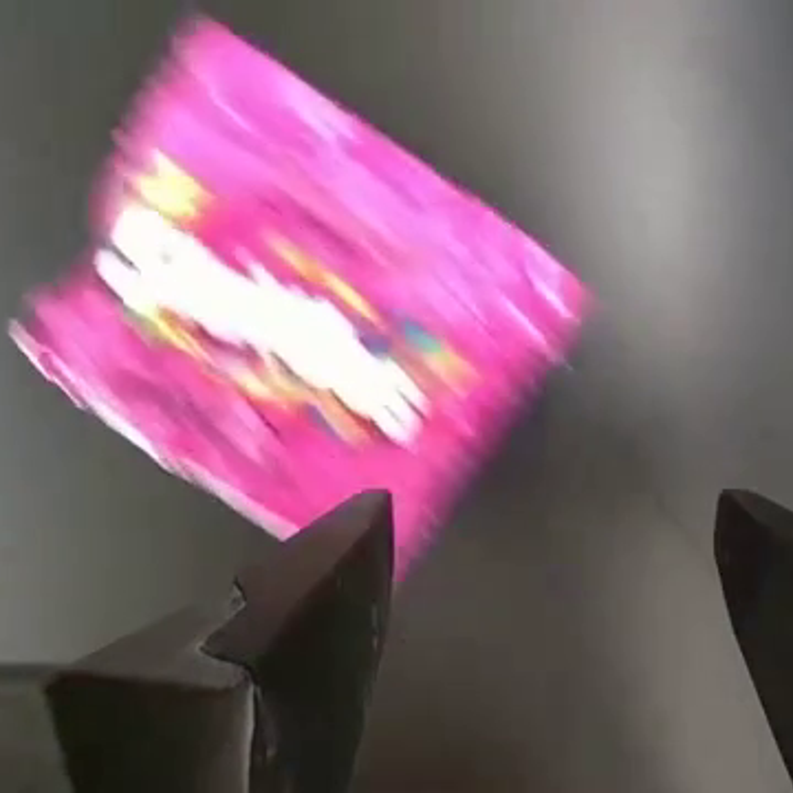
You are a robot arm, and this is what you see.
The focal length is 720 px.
**More than 2 inches wide: is that true of the magenta packet?
[a] Yes
[b] No**
a

**How far back from the lens is the magenta packet?
[a] 5.1 inches
[b] 2.4 inches
[c] 3.5 inches**
a

